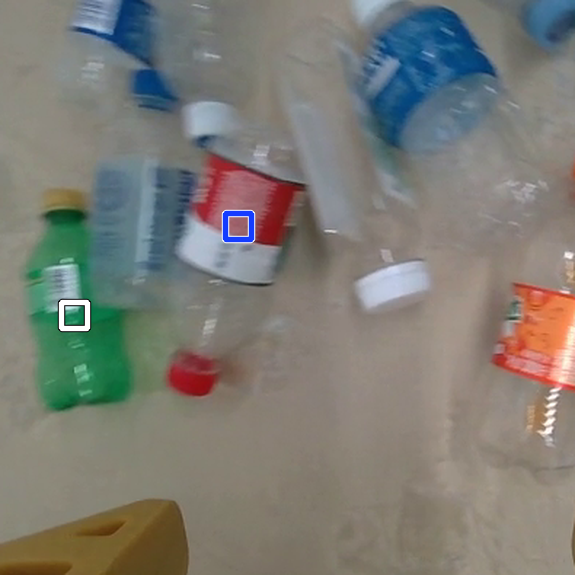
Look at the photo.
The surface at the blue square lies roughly 25.3 centimeters from the fingertips.
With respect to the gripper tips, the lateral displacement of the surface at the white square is 20.4 centimeters to the left.
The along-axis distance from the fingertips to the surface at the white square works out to 27.4 centimeters.
